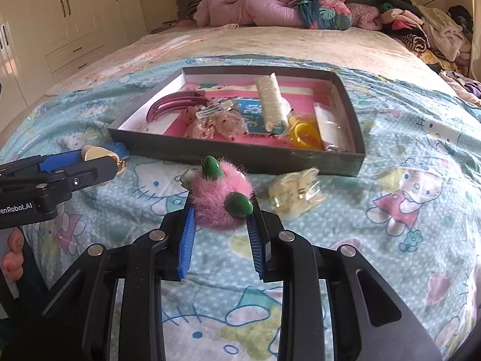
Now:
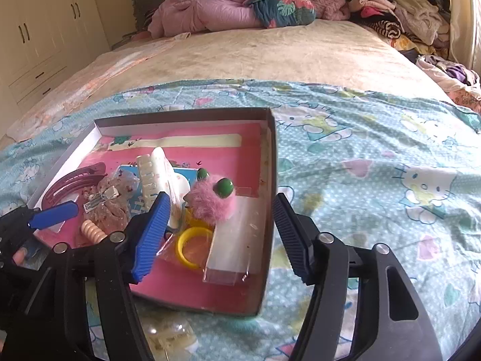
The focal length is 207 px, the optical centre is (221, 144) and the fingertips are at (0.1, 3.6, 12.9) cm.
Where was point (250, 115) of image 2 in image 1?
[319, 75]
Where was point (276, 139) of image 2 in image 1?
[343, 87]
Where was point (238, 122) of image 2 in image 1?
[310, 80]
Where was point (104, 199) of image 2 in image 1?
[220, 109]
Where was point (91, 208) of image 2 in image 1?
[204, 115]
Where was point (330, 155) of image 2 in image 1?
[374, 106]
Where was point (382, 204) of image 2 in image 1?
[412, 133]
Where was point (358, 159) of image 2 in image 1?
[393, 109]
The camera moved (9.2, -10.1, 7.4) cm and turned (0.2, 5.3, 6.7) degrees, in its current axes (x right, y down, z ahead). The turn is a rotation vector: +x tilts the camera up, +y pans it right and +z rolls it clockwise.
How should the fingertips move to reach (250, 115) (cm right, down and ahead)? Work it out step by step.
Match in image 1: (319, 75)
Lens distortion: too large to triangulate
Depth by eye ≈ 26.2 cm
Right of the camera = (x − centre x) × depth / focal length = (250 − 221) × 26.2 / 207 = 3.7 cm
Down from the camera = (y − centre y) × depth / focal length = (115 − 144) × 26.2 / 207 = -3.7 cm
From the fingertips = (right, down, depth) − fingertips = (3.7, -3.7, 26.2) − (0.1, 3.6, 12.9) = (3.6, -7.3, 13.3) cm
Between the fingers? no
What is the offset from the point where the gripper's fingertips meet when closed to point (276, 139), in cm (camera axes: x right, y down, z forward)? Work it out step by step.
Match in image 1: (343, 87)
Lens distortion: too large to triangulate
Depth by eye ≈ 20.2 cm
Right of the camera ≈ 5.5 cm
Down from the camera ≈ -0.6 cm
From the fingertips = (right, down, depth) − fingertips = (5.5, -0.6, 20.2) − (0.1, 3.6, 12.9) = (5.4, -4.2, 7.3) cm
Between the fingers? no
